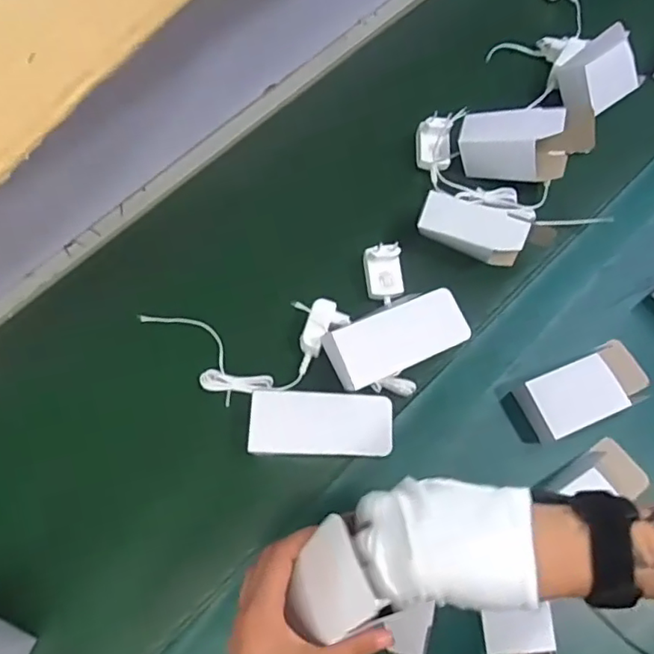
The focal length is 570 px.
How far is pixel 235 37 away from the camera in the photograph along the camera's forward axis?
0.749 metres

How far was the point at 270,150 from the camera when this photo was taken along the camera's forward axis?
0.828 m

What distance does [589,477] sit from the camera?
0.559 metres

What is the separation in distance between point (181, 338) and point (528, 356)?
1.509 ft

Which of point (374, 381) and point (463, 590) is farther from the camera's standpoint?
point (374, 381)

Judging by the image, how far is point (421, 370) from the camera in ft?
2.068

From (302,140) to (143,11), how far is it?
597mm

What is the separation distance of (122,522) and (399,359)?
404 mm

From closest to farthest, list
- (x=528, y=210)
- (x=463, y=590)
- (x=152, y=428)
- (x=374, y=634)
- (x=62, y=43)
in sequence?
1. (x=62, y=43)
2. (x=463, y=590)
3. (x=374, y=634)
4. (x=528, y=210)
5. (x=152, y=428)

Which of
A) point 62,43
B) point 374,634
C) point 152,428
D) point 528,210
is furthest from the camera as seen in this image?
point 152,428

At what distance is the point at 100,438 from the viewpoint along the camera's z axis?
737 mm

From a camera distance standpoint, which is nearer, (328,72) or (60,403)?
(60,403)

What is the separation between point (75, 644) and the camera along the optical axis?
0.625 meters

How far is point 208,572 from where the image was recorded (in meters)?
0.732

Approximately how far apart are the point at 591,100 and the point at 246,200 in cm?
47.5

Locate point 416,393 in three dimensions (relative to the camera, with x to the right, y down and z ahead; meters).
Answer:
(0.098, 0.073, 0.629)

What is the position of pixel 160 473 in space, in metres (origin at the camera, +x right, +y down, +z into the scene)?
(-0.221, 0.194, 0.760)

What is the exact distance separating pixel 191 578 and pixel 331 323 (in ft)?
1.236

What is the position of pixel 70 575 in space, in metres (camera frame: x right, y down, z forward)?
(-0.296, 0.287, 0.661)

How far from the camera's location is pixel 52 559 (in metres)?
0.657

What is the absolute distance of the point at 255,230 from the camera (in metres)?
0.838

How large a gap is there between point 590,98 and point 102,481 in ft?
2.557
